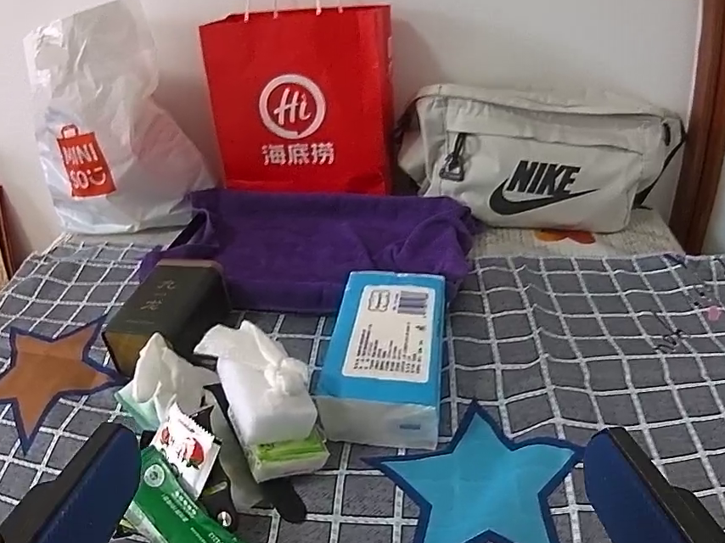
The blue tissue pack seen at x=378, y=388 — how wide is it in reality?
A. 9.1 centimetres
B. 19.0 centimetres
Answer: A. 9.1 centimetres
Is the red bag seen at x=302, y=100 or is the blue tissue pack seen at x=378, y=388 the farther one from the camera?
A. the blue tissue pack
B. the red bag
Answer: B. the red bag
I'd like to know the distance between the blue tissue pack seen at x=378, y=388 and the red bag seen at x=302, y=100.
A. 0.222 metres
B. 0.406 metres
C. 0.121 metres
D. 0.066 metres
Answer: B. 0.406 metres
